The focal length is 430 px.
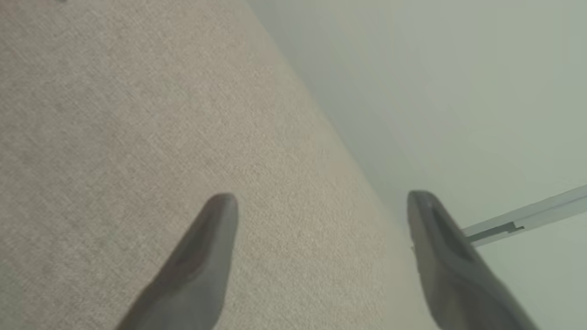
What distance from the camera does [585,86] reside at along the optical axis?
675mm

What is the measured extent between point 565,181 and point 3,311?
889 millimetres

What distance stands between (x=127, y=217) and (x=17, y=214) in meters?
0.043

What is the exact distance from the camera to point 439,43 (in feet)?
2.267

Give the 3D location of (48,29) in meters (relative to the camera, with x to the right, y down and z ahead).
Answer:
(-0.106, -0.059, 0.191)

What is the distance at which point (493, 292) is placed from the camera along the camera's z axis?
2.84 inches

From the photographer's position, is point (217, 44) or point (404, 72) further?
point (404, 72)

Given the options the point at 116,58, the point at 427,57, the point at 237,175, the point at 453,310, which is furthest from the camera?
the point at 427,57

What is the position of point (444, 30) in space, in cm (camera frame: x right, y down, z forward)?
(24.5, -21.9, 67.8)

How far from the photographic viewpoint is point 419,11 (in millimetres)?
669

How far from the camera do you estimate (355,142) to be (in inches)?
32.52

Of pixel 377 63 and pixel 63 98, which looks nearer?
pixel 63 98

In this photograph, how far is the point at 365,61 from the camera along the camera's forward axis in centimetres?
73.3

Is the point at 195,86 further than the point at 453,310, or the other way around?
the point at 195,86

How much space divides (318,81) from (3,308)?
0.669 meters

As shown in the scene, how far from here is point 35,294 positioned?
6.01 inches

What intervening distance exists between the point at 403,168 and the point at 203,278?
0.793 meters

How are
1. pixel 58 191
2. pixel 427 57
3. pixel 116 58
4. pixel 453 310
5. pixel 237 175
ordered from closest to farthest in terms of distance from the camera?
pixel 453 310, pixel 58 191, pixel 116 58, pixel 237 175, pixel 427 57

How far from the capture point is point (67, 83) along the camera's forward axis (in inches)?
7.46

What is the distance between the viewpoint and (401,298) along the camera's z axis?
420mm

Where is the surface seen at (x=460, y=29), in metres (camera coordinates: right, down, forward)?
(0.270, -0.219, 0.671)

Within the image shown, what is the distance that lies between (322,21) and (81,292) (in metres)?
0.626

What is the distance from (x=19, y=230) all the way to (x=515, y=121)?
766mm
